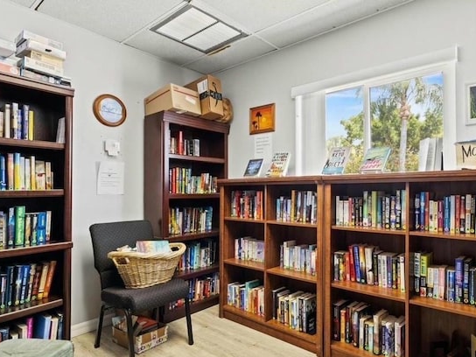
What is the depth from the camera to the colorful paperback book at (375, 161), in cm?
220.5
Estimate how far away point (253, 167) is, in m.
3.04
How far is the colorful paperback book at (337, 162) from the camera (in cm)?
242.2
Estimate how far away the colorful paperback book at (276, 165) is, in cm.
282.8
